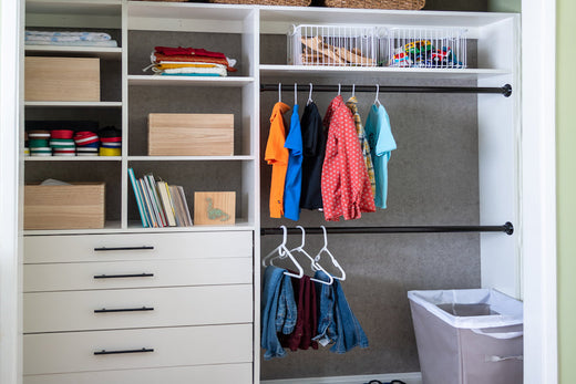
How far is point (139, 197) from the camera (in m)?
2.715
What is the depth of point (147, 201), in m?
2.727
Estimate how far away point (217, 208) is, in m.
2.818
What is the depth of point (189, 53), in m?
2.777
